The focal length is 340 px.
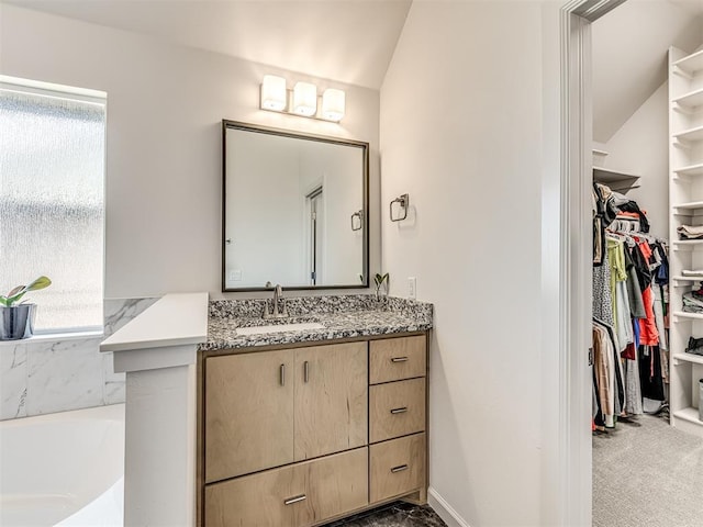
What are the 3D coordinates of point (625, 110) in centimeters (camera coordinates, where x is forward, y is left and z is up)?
(276, -220, 123)

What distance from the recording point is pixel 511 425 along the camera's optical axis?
1.31 metres

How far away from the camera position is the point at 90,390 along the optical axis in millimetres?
1744

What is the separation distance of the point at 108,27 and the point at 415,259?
2.00m

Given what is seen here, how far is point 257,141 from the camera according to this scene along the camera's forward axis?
6.64 feet

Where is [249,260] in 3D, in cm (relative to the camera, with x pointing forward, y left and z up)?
(201, 59, 2)

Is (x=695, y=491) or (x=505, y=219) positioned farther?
(x=695, y=491)

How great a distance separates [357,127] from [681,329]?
9.17ft

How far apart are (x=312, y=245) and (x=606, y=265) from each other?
2.00 meters

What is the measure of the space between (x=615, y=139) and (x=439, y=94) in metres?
2.12

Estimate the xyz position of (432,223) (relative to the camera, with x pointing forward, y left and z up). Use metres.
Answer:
(1.78, -0.42, 0.21)

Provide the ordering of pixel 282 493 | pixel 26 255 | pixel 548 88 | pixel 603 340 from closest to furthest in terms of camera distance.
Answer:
pixel 548 88
pixel 282 493
pixel 26 255
pixel 603 340

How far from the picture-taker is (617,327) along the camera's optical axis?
2.36 m

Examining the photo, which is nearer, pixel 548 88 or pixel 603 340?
pixel 548 88

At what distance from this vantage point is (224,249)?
6.40 feet

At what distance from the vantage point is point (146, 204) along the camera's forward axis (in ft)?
5.98

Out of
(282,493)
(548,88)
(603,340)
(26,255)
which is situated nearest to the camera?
(548,88)

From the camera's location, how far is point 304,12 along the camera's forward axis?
1920 millimetres

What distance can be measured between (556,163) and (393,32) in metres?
1.51

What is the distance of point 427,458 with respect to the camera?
5.82ft

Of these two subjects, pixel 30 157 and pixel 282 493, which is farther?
pixel 30 157

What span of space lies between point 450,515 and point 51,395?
2.00 m

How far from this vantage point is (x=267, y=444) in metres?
1.45
